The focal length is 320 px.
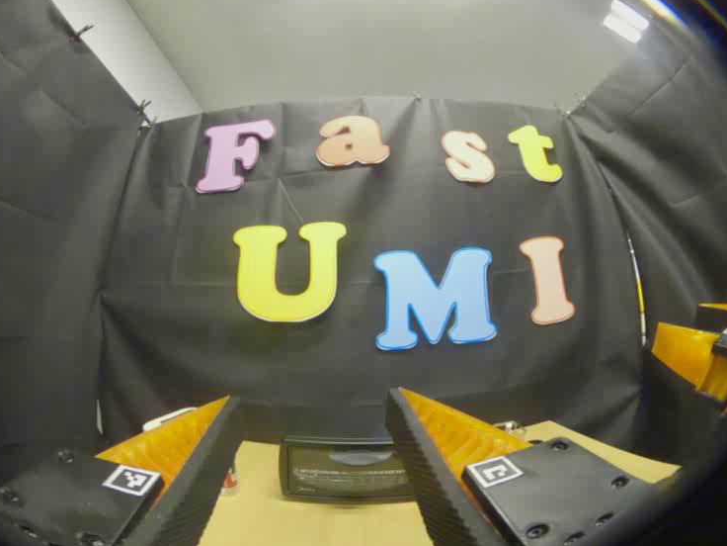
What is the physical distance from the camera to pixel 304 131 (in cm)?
112.1

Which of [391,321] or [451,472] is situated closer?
[451,472]

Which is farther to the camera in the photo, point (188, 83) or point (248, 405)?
point (188, 83)

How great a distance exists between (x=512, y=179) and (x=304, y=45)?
6.693 feet

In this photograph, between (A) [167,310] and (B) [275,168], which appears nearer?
(A) [167,310]

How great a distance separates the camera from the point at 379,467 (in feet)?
1.659

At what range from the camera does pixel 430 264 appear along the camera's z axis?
974 mm

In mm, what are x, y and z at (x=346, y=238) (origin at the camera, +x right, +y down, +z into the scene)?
(-53, -121, 984)

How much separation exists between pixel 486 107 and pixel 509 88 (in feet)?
5.054

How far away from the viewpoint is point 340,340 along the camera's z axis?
90.1 centimetres

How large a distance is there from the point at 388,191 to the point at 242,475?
1.076 meters

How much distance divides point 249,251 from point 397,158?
0.647m

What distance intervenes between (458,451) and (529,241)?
109.4 centimetres

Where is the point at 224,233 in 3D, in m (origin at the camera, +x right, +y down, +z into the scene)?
(-0.461, -0.147, 0.975)

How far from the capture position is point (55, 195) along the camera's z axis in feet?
1.995

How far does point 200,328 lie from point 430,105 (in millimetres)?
1348

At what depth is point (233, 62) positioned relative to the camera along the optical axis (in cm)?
191.9

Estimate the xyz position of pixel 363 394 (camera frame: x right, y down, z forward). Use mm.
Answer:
(14, 399, 863)

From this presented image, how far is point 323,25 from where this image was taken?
1.670m

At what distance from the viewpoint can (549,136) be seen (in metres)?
1.164

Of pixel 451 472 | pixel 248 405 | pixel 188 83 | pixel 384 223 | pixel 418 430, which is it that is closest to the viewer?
pixel 451 472

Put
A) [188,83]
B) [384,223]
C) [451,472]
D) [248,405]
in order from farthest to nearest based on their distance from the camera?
[188,83], [384,223], [248,405], [451,472]

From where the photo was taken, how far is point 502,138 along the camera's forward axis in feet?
3.737
